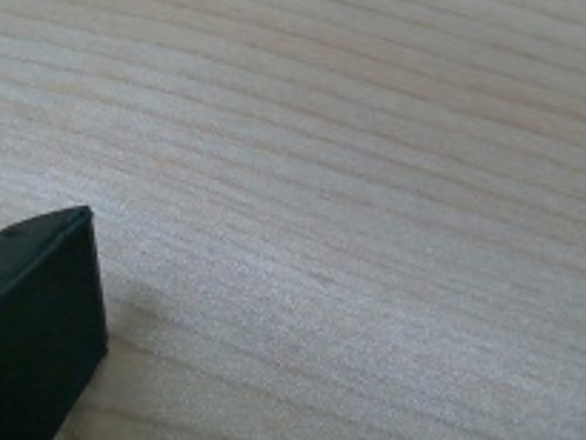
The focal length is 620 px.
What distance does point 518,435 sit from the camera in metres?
0.089

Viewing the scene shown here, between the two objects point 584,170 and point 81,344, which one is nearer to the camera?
point 81,344

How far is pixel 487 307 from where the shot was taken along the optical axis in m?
0.097

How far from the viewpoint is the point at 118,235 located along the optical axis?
108 millimetres

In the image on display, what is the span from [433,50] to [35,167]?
7.7 centimetres

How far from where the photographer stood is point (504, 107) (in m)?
0.112

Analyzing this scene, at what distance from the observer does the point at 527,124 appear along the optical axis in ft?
0.361

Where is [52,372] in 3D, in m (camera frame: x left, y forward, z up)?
(0.027, 0.074, -0.017)

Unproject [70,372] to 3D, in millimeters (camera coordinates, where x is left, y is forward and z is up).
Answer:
(26, 78, -18)

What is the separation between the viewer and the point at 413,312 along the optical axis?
98mm

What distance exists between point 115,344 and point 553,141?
0.082 m

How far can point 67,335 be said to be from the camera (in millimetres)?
77

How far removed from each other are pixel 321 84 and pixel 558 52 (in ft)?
0.154

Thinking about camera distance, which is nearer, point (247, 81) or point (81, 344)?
point (81, 344)

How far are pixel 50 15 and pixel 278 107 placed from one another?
53 millimetres

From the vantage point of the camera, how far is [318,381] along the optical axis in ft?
0.312

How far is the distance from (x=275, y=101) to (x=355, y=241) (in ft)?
0.104

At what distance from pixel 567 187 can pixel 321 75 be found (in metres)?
0.049

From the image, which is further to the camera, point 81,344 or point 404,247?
point 404,247

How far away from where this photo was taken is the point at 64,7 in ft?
0.425

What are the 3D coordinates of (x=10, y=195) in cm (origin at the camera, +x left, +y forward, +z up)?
(4.9, 11.3, 0.4)
